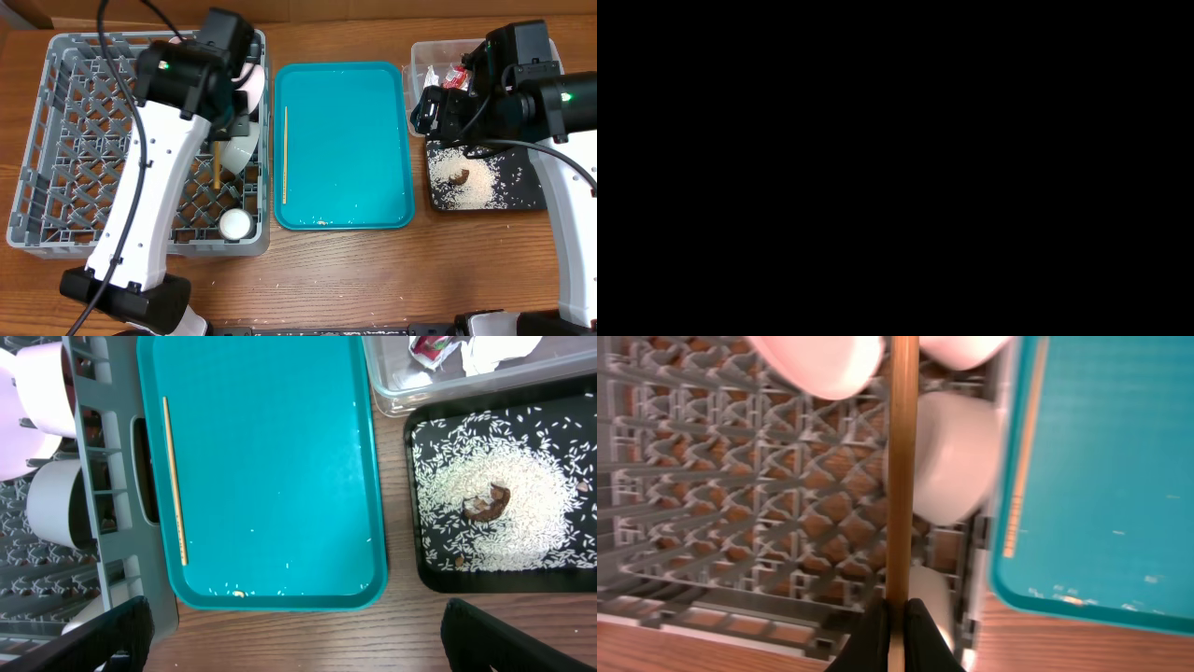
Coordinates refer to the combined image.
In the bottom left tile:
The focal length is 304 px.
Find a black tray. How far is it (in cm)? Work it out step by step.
Location: (421, 560)
Opposite edges: (500, 392), (502, 592)
Size in the image = sqrt((502 - 500)**2 + (592 - 392)**2) = 200 px
Real size ~ 19.9 cm
Distance from the camera = focal length * real size / size in the image = 304 * 19.9 / 200 = 30.2 cm
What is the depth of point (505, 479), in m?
0.30
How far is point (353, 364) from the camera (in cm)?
34.0
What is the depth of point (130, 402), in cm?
40.7
